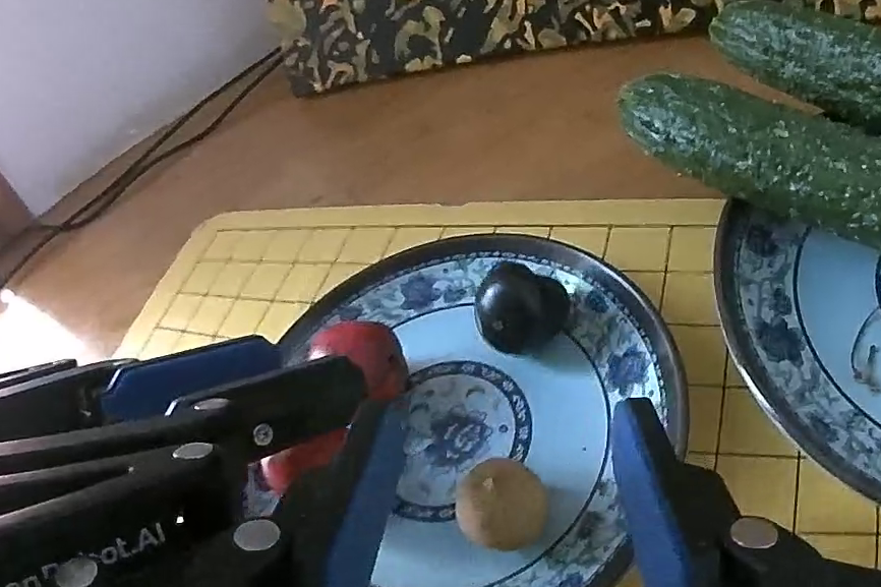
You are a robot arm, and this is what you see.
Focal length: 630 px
**Question:** Toward which side of the image, left or right, must the blue-patterned plate at (601, 330) move to be horizontally centred?
**Answer:** Left.

**Question:** Is the dark plum over 20 millimeters wide?
**Answer:** Yes.

**Question:** Moving the small brown fruit at (502, 503) toward the blue-patterned plate at (601, 330): up or down, as seen in the picture?
**Answer:** Up.

**Question:** Toward the dark plum, does the small brown fruit at (502, 503) need to move up or down in the image?
**Answer:** Up.

